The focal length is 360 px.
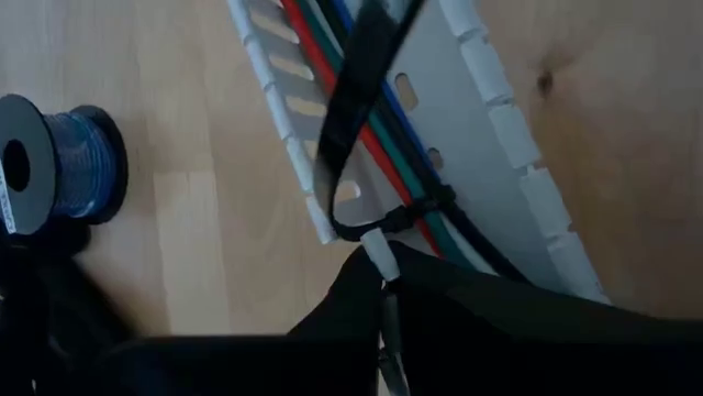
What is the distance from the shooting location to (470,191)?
0.106 meters

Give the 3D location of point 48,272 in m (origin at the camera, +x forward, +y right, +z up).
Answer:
(0.200, -0.174, -0.040)

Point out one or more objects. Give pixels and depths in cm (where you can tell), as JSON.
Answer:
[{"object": "blue wire spool", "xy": [49, 165]}, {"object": "ziptie", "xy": [423, 211], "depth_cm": 11.1}]

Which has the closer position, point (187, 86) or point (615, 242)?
point (615, 242)

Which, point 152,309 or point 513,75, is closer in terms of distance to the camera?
point 513,75

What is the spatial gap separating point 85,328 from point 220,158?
0.429 ft

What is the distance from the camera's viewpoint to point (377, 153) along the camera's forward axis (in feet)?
0.376

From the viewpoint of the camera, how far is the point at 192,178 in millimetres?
161

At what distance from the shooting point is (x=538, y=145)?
0.104m

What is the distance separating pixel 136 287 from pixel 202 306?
4.8cm

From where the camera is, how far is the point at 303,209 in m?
0.140

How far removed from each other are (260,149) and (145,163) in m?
0.071

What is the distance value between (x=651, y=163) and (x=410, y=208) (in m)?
0.065

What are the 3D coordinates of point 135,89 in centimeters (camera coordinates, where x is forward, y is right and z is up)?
(16.8, -10.4, 5.3)

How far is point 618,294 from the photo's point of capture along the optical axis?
0.330ft

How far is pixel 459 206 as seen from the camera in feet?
0.356

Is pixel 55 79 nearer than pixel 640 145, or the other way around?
pixel 640 145

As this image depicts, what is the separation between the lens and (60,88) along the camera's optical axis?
192 millimetres
